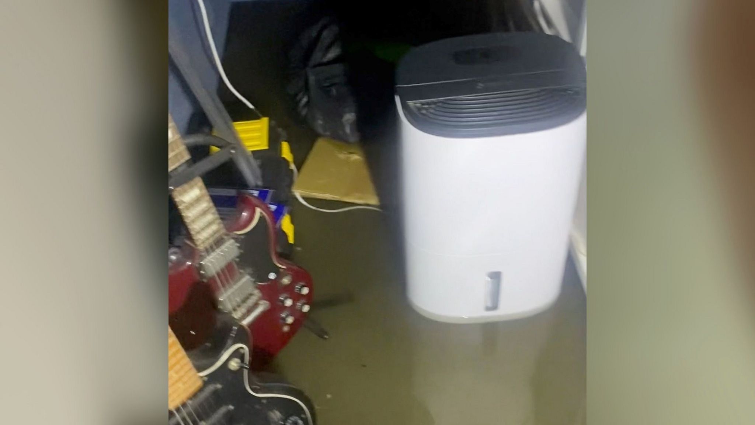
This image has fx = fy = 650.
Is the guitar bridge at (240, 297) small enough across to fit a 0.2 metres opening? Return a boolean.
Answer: True
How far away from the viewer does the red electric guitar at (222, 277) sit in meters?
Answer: Its depth is about 1.30 metres.
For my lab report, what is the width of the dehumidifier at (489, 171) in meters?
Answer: That'd be about 0.34 metres.
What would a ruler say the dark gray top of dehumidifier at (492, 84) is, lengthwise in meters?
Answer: 0.34 metres end to end.
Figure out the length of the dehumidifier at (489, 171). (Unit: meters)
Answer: Probably 0.54 metres.
